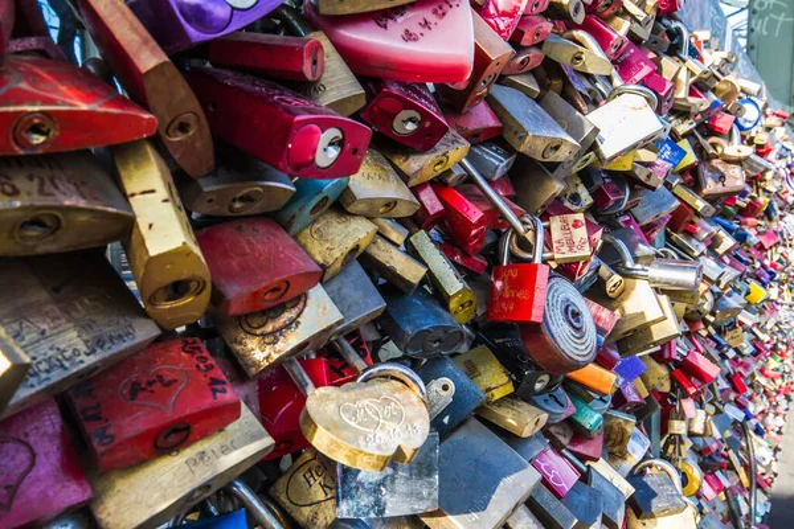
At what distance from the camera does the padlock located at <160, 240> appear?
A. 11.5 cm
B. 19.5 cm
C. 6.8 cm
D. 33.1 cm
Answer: B. 19.5 cm
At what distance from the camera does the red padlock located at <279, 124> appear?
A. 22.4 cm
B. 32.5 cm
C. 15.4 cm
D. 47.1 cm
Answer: A. 22.4 cm
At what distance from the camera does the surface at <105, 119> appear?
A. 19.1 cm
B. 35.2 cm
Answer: A. 19.1 cm
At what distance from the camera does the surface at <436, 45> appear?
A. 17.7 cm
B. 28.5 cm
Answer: B. 28.5 cm
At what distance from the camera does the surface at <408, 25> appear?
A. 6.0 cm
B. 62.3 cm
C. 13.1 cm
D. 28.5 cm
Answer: D. 28.5 cm
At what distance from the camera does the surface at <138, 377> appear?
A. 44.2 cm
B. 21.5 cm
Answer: B. 21.5 cm
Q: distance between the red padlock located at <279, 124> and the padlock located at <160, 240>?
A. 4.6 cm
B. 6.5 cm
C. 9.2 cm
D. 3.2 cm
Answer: A. 4.6 cm
